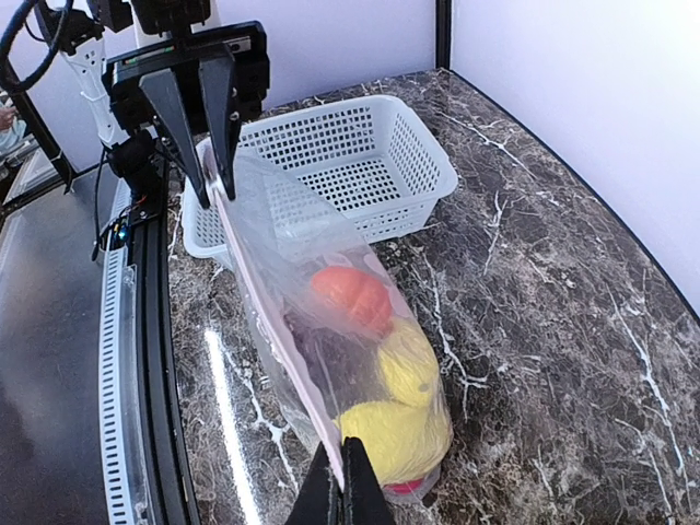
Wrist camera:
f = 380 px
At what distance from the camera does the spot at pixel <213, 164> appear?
Around 0.192 metres.
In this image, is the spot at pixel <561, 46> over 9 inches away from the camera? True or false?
True.
